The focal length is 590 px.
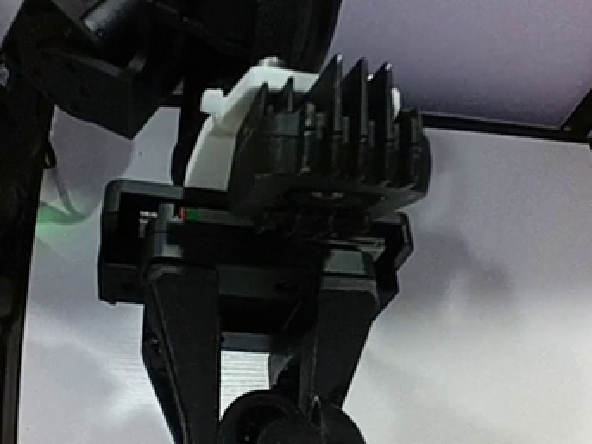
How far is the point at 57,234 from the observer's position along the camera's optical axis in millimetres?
508

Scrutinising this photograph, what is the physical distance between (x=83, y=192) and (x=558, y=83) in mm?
628

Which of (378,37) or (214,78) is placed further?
(378,37)

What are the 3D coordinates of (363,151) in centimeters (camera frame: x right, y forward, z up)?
(1.2, 10.7, 1.3)

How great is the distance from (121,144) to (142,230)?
1.398ft

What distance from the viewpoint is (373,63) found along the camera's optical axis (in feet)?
2.248

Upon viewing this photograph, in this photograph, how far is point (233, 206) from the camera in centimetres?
14.3

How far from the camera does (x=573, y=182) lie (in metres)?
0.727

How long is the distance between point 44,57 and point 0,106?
0.186 meters

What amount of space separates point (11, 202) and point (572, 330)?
57.4 centimetres

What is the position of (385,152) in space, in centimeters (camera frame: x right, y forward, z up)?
(1.7, 10.8, 1.3)

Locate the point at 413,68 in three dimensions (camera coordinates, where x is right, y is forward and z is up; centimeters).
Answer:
(14.5, 70.0, 18.8)

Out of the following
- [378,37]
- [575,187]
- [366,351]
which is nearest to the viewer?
[366,351]

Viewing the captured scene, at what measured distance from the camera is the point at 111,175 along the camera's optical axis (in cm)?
55.8

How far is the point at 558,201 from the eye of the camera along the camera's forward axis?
698 mm

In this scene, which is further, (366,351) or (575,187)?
(575,187)

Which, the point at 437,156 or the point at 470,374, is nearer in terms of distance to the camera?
the point at 470,374

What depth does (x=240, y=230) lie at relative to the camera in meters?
0.177

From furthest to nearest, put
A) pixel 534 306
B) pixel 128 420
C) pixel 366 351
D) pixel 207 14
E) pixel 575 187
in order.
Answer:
1. pixel 575 187
2. pixel 534 306
3. pixel 366 351
4. pixel 128 420
5. pixel 207 14

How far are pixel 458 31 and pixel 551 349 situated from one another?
1.234 feet

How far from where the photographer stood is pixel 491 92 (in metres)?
0.751

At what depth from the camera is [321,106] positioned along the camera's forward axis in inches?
4.39

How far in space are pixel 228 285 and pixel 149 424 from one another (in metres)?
0.311
